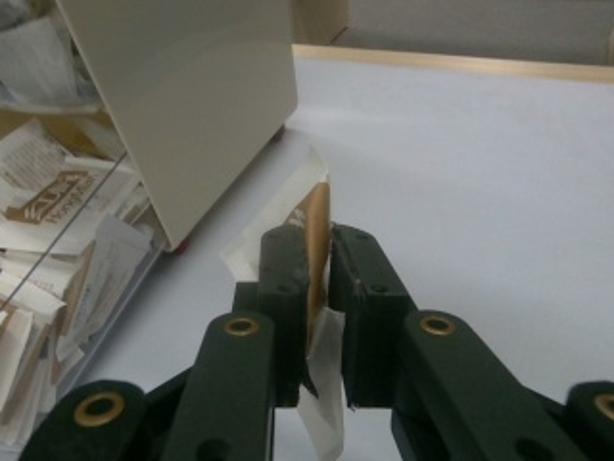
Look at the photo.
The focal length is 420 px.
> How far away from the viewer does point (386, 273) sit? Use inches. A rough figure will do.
3 inches
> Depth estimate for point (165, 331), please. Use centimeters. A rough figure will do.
21 centimeters
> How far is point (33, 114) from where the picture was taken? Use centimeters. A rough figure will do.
23 centimeters
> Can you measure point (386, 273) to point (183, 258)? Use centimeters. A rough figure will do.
18 centimeters
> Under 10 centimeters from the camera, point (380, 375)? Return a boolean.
true
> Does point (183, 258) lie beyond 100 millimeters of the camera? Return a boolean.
true
